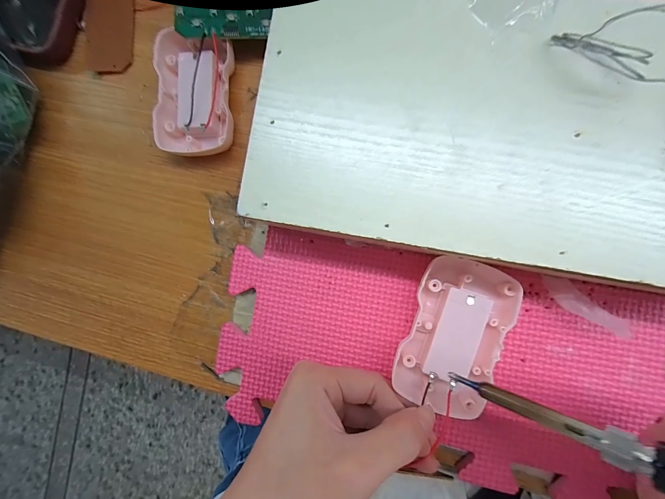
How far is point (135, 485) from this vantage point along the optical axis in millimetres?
995

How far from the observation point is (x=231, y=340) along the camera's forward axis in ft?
0.647

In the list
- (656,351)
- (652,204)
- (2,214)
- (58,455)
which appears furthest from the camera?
(58,455)

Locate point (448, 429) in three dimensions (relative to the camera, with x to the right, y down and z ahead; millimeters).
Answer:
(73, 113, 180)

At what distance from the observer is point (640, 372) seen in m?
0.169

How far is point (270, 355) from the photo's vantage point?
19.3cm

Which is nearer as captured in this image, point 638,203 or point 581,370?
point 638,203

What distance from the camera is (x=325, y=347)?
190 mm

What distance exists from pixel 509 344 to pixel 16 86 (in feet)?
1.300

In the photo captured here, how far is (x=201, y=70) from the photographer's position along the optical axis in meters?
0.195

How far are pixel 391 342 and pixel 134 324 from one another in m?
0.191

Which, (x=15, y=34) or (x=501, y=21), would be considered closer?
(x=501, y=21)

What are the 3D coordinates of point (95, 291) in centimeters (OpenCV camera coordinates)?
(-18.2, 3.2, 22.0)

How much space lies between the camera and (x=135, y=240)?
22.0 centimetres

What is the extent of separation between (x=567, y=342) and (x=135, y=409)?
130.2 centimetres

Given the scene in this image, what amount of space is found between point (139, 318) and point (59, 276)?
78mm

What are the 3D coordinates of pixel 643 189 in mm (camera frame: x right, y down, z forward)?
(144, -28, 133)

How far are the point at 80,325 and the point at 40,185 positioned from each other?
119mm

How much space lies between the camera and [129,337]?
0.713 ft

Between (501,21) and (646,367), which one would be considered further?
(646,367)

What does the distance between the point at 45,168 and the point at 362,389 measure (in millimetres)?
297

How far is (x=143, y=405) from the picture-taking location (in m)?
1.016

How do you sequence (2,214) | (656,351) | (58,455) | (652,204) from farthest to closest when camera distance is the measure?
(58,455) > (2,214) > (656,351) > (652,204)
